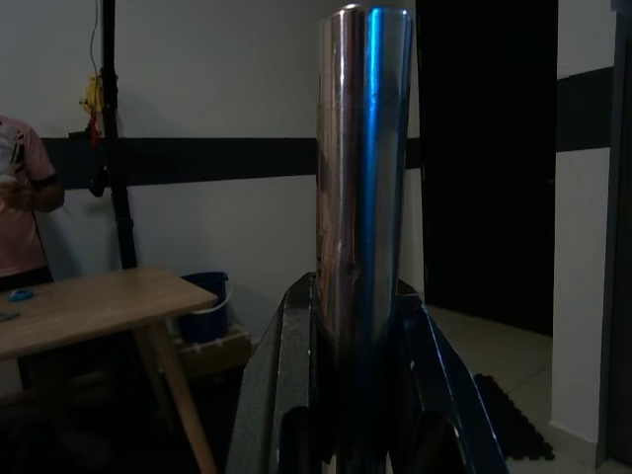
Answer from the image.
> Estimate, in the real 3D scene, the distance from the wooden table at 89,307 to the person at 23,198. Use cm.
roughly 43.1 cm
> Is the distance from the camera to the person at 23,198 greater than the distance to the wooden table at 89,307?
yes
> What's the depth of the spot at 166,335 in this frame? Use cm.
I'd say 96.3 cm.
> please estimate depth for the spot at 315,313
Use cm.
The camera is 7.8 cm from the spot at 315,313.
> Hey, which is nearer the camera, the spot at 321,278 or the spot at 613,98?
The spot at 321,278.
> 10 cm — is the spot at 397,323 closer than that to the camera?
yes
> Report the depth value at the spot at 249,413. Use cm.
6.2 cm.
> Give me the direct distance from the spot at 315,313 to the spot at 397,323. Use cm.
My estimate is 1.6 cm.
